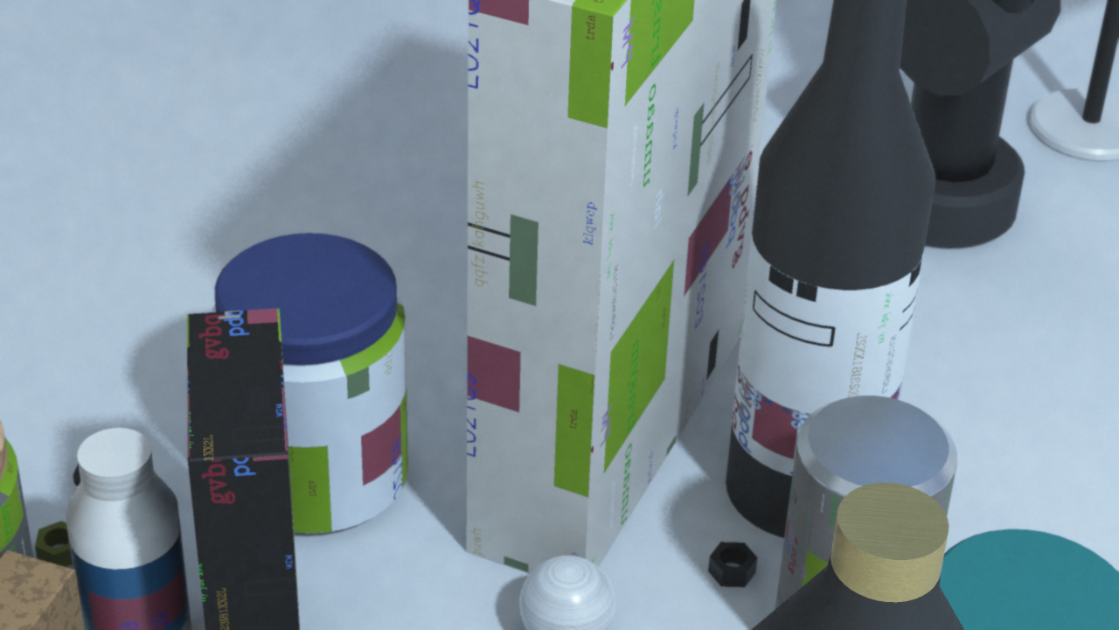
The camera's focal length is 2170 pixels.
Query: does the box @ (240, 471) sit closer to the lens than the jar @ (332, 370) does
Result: Yes
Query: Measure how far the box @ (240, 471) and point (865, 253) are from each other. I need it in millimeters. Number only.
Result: 280
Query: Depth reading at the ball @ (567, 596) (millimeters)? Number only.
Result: 934
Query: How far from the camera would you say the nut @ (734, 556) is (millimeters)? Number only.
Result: 1004
